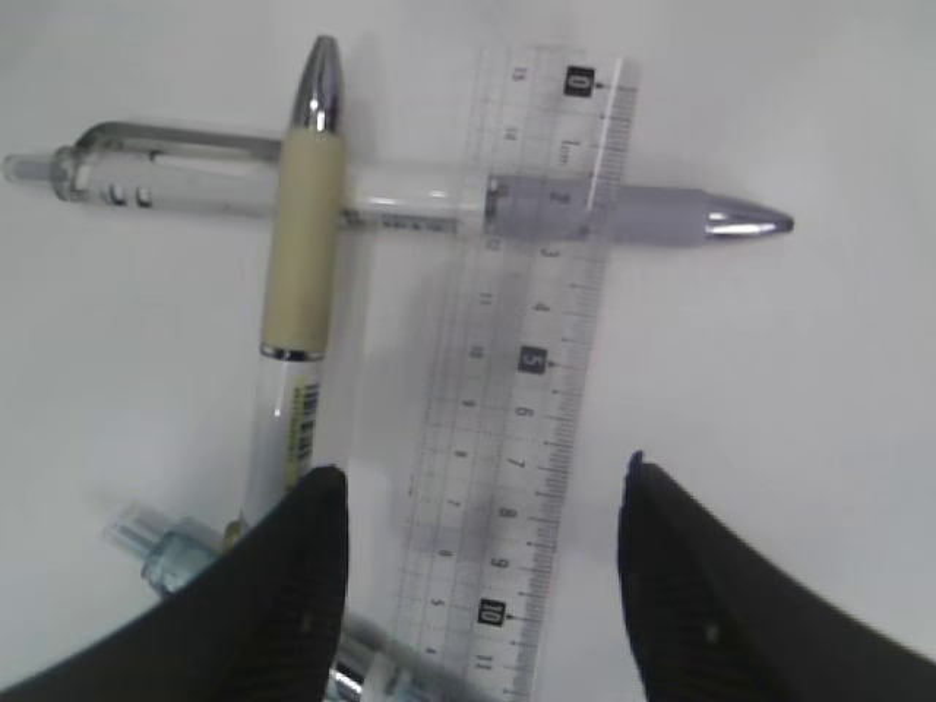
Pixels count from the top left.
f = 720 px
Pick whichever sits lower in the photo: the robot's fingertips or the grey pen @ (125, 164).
In the photo, the robot's fingertips appear lower than the grey pen @ (125, 164).

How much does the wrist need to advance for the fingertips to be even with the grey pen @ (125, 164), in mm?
Approximately 38 mm.

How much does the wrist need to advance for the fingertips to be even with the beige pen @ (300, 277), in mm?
Approximately 18 mm.

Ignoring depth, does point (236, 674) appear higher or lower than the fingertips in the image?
In the image, point (236, 674) appears lower than the fingertips.

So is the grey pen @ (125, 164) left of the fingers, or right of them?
Easy: left.

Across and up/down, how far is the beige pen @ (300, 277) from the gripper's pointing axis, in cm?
Shift 3 cm left and 4 cm up.

